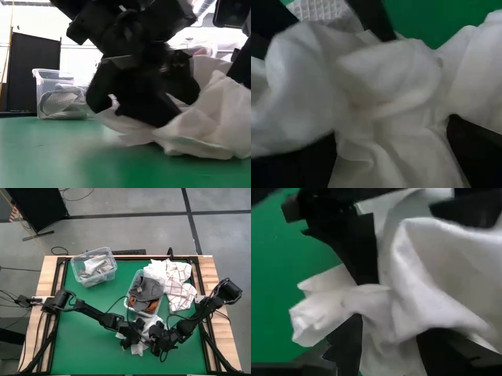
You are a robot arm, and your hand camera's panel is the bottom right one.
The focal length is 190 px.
### If the end effector should aim straight at the cloth at [464, 270], what in-plane move is needed (inches)?
Shift it 1.5 inches to the right and 1.2 inches up.

